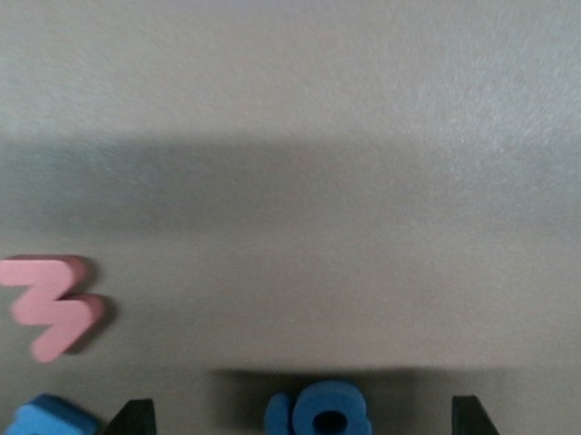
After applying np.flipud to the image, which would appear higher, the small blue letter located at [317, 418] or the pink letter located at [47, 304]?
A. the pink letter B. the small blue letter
B
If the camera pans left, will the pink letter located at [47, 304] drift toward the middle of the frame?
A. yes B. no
A
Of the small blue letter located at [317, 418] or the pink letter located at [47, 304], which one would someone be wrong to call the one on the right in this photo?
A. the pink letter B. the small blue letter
A
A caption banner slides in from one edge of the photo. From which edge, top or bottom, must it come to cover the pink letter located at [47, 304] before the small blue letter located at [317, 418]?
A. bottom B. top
B
